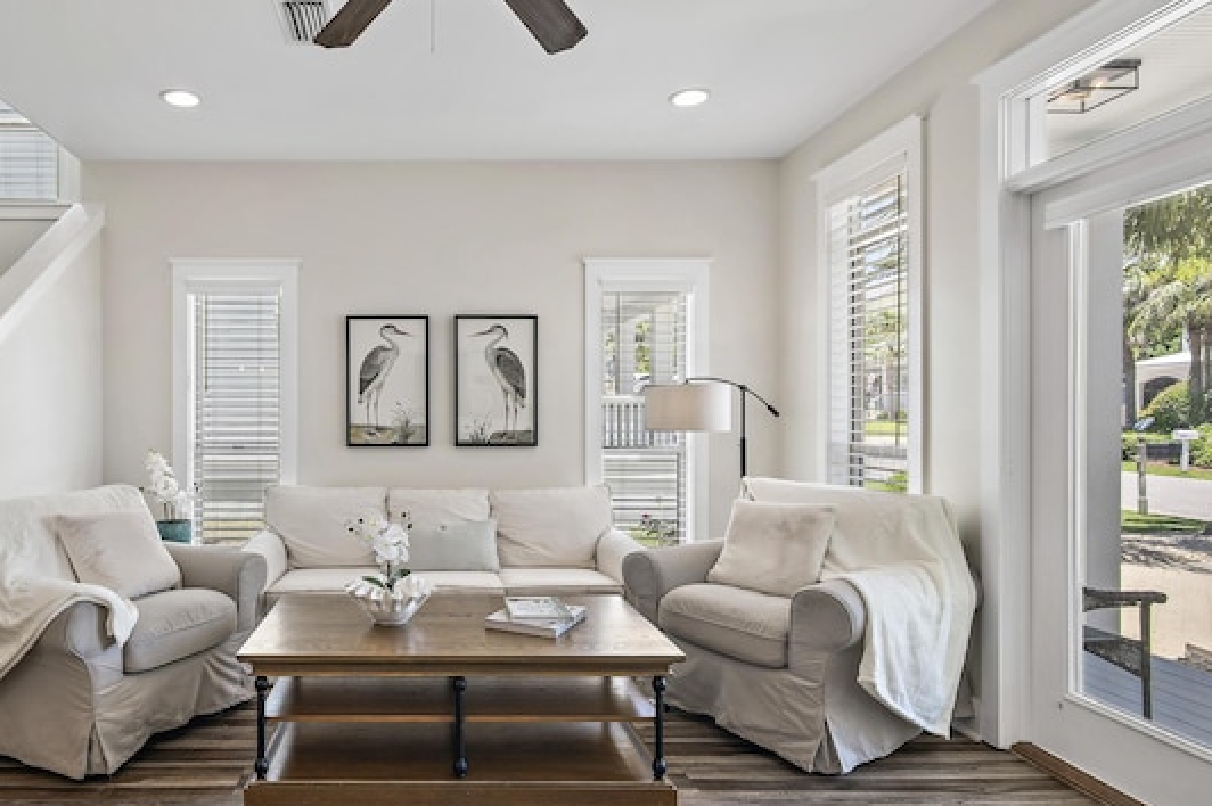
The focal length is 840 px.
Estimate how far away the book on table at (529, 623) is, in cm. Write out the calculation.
Opposite edges: (485, 624), (585, 618)
True size ≈ 34.7 cm
Apparent size = √((585 - 485)² + (624 - 618)²) = 100 px
Distance from the camera = focal length × true size / apparent size = 840 × 34.7 / 100 = 291.5 cm
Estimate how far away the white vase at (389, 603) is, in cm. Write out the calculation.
Opposite edges: (346, 592), (432, 592)
True size ≈ 30.6 cm
Apparent size = 432 - 346 = 86 px
Distance from the camera = focal length × true size / apparent size = 840 × 30.6 / 86 = 298.9 cm
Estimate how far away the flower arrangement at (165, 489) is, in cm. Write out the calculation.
Opposite edges: (149, 451), (182, 519)
True size ≈ 40.2 cm
Apparent size = √((182 - 149)² + (519 - 451)²) = 76 px
Distance from the camera = focal length × true size / apparent size = 840 × 40.2 / 76 = 444.3 cm
